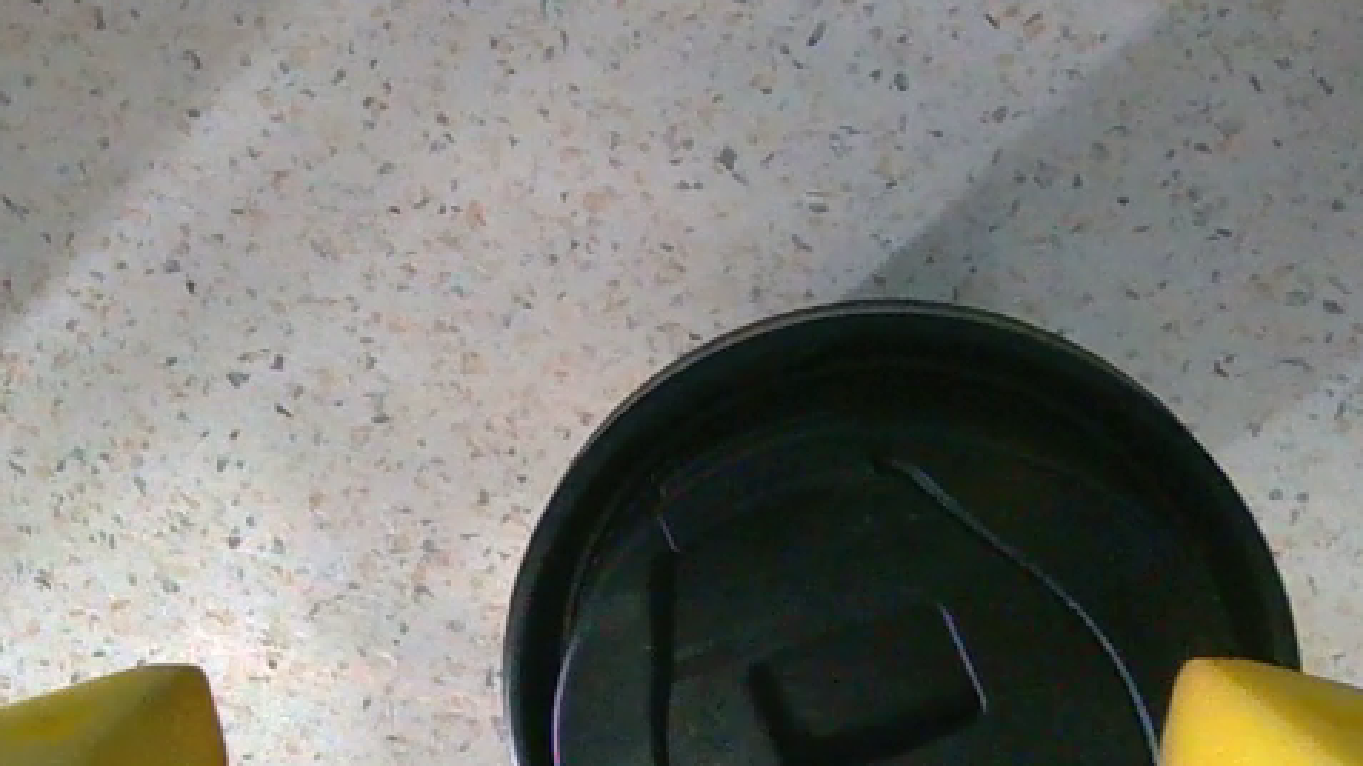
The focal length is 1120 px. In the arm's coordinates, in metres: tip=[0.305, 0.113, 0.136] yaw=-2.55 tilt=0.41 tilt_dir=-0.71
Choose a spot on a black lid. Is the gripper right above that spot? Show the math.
Black lid: pixel (870, 593)
Spot straight below the gripper: (711, 633)
Offset right in the image ≈ 0.016 m
Offset up in the image ≈ 0.004 m
Image right, in the arm's axes = (cos(yaw), sin(yaw)) = (cos(-2.55), sin(-2.55)) = (-0.830, -0.558)
Image up, in the arm's axes = (-sin(yaw), cos(yaw)) = (0.558, -0.830)
Move = offset right × image right + offset up × image up = 0.016 × (-0.830, -0.558) + 0.004 × (0.558, -0.830) = (-0.011, -0.012) m
Target = tip + move = (0.305, 0.113) + (-0.011, -0.012) = (0.294, 0.101) m
Distance to move = √((-0.011)² + (-0.012)²) = 0.016 m
Lined up (within 0.02 m)? 0.016 < 0.02, so yes
